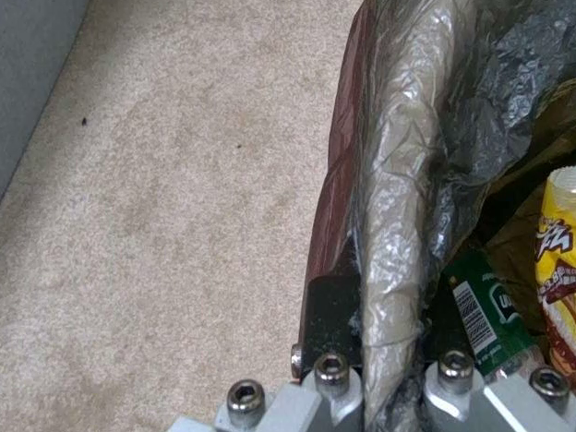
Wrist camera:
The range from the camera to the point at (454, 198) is 127 millimeters.
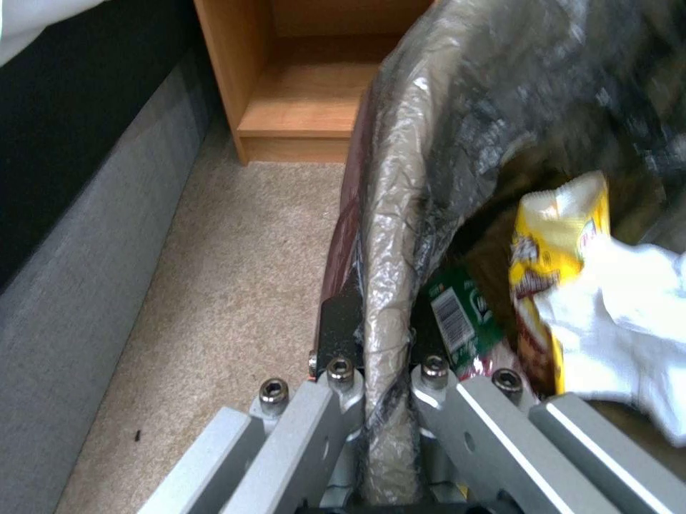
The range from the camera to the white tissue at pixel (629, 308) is 186 millimeters.
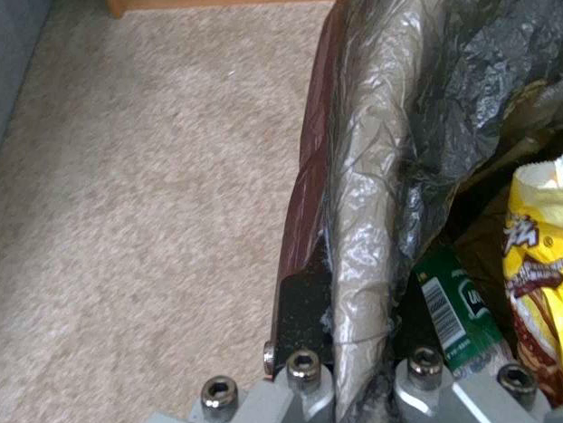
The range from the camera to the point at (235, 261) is 475 millimeters.
